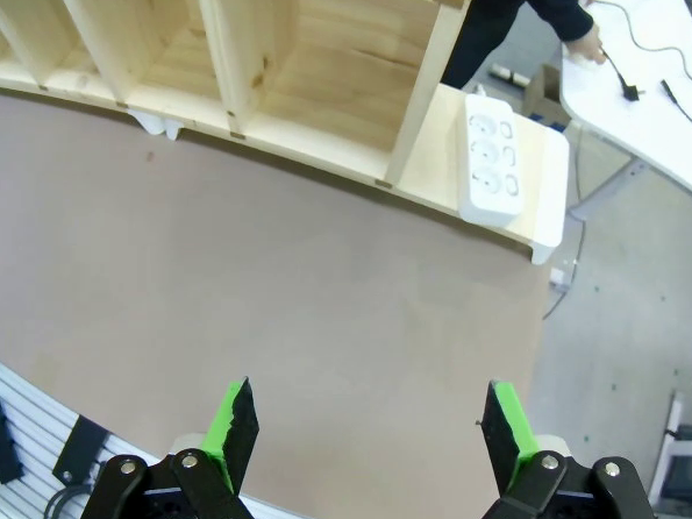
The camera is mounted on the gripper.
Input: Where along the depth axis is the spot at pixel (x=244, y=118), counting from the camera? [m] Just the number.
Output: 0.480
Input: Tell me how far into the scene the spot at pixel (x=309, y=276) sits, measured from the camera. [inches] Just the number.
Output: 20.4
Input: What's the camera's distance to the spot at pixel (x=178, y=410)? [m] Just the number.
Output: 0.450
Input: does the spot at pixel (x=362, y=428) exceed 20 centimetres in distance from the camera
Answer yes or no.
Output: Yes.
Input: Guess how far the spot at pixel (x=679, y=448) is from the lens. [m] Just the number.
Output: 1.255
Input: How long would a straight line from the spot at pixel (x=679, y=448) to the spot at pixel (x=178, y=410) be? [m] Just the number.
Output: 1.919
